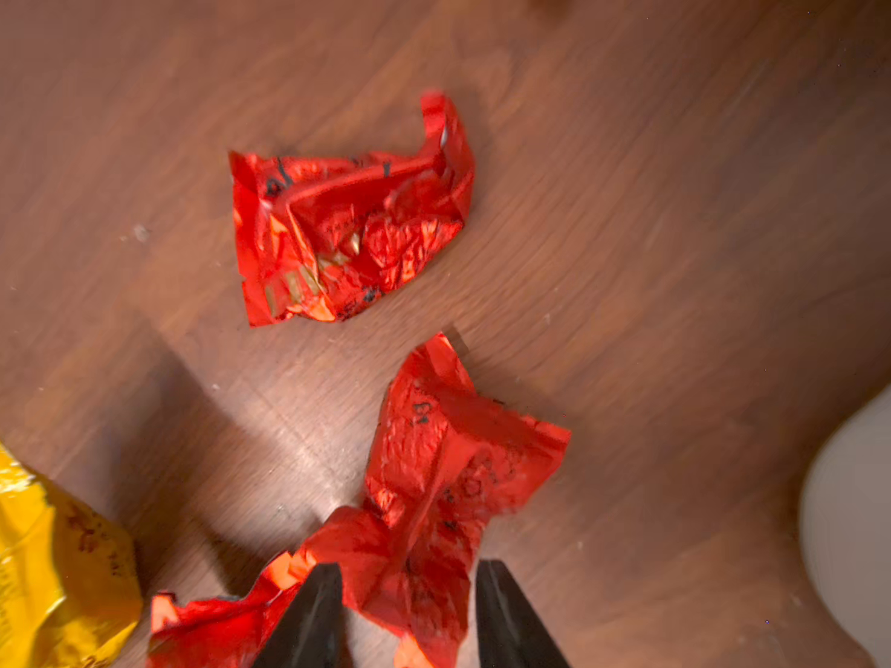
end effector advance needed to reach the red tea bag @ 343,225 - 64 mm
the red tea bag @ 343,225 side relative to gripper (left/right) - Left
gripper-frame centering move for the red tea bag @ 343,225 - Left 22 mm, then up 66 mm
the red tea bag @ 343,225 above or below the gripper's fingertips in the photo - Above
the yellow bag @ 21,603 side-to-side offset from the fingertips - Left 94 mm
